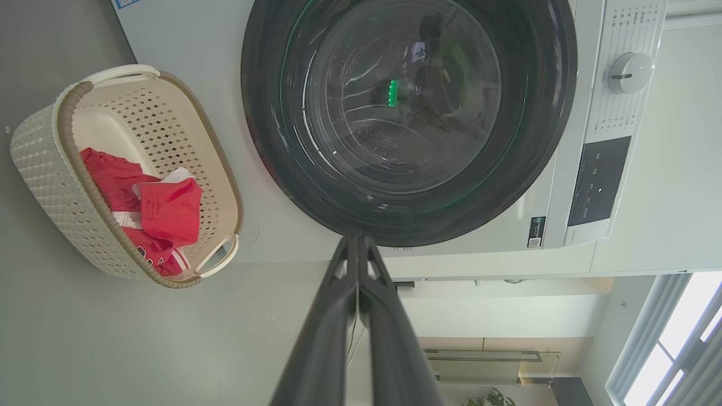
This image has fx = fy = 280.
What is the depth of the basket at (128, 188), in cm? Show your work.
Actual size ≈ 22.3 cm
Edge pixels: (62, 232), (213, 133)
Apparent size = √((213 − 62)² + (232 − 133)²) = 181 px
Distance from the camera = focal length × actual size ÷ apparent size = 280 × 22.3 ÷ 181 = 34.5 cm
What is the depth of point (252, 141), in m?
0.454
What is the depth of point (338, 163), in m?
0.481
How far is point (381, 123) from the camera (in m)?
0.476
